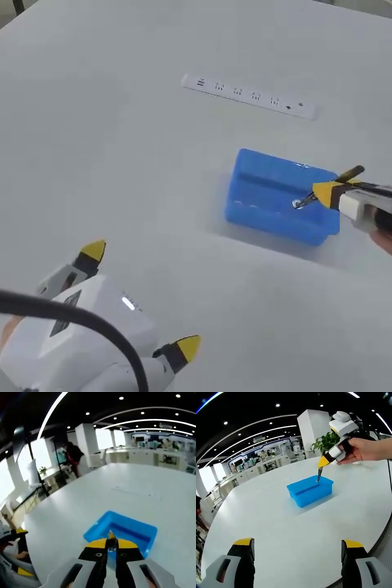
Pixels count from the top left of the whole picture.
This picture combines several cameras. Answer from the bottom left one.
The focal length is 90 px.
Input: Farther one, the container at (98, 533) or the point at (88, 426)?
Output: the point at (88, 426)
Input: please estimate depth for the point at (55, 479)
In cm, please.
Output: 255.4 cm
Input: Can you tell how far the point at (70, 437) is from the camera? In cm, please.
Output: 376.6 cm
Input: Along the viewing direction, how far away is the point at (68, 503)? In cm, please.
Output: 48.1 cm
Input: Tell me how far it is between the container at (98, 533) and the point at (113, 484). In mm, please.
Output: 365 mm
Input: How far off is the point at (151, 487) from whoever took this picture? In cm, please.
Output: 42.2 cm
